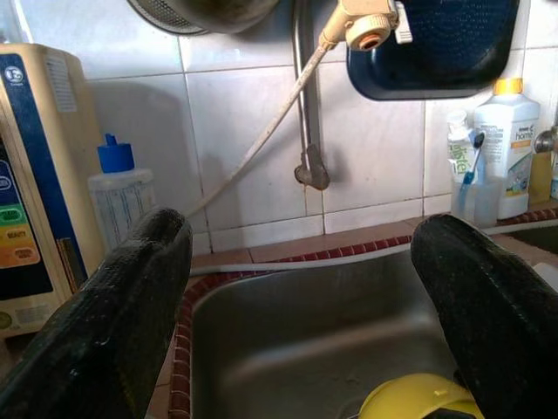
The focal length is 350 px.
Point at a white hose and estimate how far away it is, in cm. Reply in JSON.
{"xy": [320, 51], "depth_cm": 38.7}
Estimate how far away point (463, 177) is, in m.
0.541
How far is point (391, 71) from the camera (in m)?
0.522
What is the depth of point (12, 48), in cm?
28.8
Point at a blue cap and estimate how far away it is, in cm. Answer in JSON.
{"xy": [115, 156], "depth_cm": 33.5}
